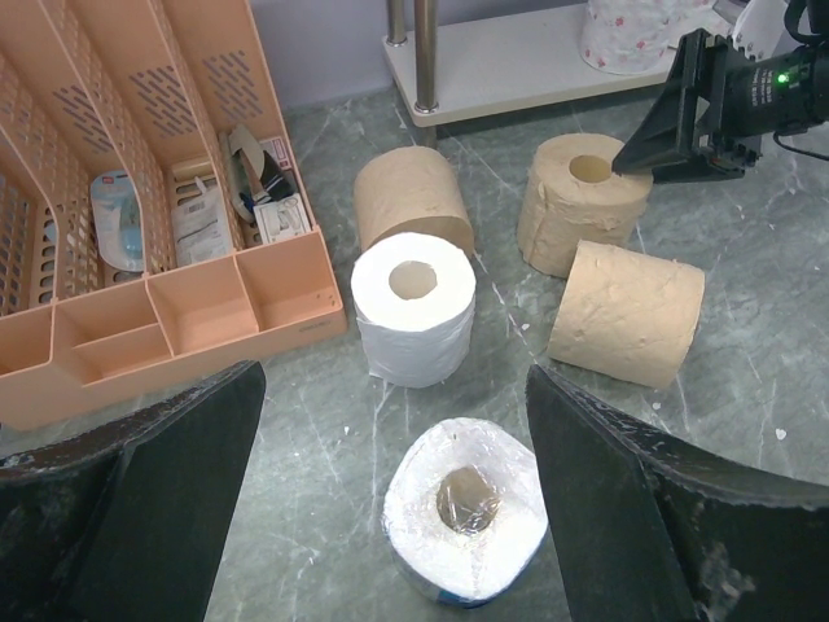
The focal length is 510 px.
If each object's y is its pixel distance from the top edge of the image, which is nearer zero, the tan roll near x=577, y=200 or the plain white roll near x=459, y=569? the tan roll
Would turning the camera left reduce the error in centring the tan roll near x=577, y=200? no
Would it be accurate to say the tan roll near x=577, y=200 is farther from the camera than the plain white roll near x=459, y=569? yes
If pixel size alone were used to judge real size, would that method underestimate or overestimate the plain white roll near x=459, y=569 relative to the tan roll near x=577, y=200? overestimate
